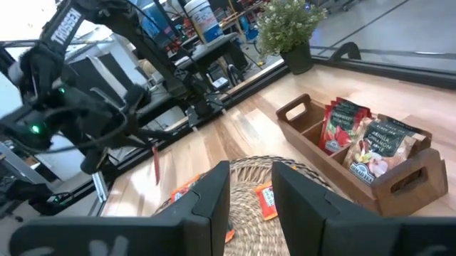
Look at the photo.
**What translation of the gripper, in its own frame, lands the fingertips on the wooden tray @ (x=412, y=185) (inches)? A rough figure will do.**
right 6 inches, down 3 inches and forward 4 inches

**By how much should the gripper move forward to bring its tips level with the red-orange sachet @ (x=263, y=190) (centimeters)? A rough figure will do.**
20 centimeters

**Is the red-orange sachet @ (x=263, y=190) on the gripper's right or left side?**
right

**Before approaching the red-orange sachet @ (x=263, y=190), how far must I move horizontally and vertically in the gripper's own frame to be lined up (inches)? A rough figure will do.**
right 2 inches and down 6 inches

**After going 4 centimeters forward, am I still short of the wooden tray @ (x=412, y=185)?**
yes

